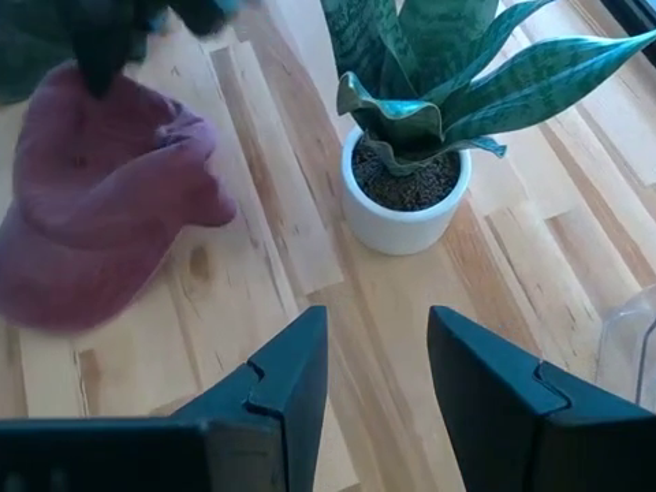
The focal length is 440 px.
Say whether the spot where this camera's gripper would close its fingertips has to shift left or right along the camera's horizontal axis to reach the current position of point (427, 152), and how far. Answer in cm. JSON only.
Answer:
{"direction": "right", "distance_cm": 4.2}

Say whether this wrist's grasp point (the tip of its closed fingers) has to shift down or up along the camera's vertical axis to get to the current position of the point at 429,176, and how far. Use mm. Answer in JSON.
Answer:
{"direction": "up", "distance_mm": 69}

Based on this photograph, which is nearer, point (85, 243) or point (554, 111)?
point (554, 111)

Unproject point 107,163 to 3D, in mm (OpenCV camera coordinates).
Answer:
(-190, -71, 386)

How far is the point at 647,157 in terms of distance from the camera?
1.294ft

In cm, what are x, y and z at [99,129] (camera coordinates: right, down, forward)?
(-19.7, -10.1, 38.6)

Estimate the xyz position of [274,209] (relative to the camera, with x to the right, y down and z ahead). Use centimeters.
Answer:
(-4.8, -3.2, 39.8)

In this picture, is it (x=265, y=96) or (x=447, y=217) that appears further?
(x=265, y=96)

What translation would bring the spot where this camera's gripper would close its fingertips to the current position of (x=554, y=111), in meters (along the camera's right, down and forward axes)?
(0.101, -0.088, 0.112)

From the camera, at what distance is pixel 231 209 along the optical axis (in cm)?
39.0

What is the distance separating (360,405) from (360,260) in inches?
4.58

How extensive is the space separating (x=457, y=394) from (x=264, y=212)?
32.7 cm

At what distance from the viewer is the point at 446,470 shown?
0.316 metres

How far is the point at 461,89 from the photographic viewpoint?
258 mm

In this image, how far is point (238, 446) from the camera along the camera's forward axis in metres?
0.040

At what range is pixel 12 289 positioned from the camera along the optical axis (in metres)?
0.364

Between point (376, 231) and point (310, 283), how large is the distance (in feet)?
0.241

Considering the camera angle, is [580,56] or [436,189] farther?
[436,189]

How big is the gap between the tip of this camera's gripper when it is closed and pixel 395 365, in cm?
24.9

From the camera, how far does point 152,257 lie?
1.230 feet

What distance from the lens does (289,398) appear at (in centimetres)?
6.2

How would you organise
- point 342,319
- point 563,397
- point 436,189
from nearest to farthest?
point 563,397
point 436,189
point 342,319

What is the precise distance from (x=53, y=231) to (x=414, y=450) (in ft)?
1.070

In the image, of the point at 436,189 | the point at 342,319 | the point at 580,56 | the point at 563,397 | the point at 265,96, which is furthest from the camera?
the point at 265,96

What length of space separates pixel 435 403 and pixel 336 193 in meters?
0.195

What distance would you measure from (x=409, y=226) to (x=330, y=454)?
178mm

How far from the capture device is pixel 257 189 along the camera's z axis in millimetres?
406
